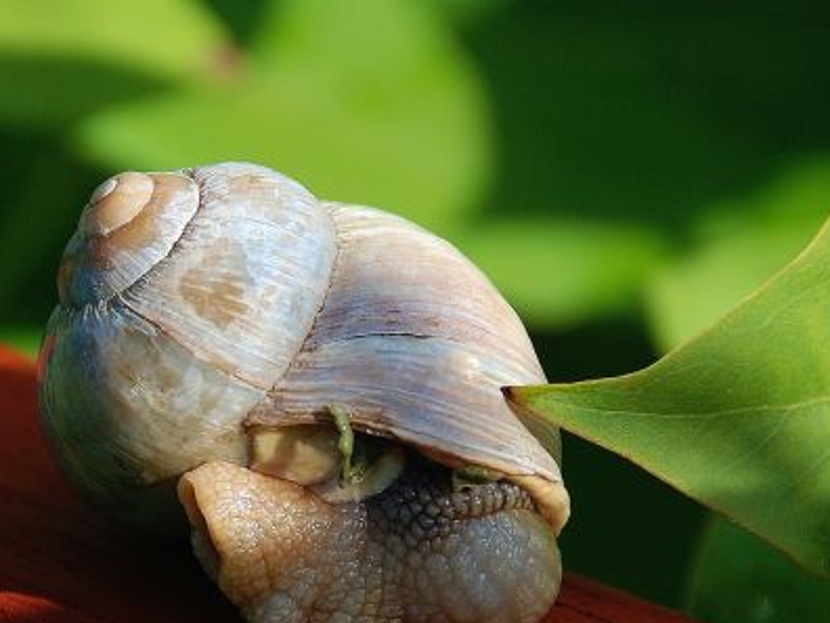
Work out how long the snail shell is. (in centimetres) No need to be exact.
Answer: 4 centimeters.
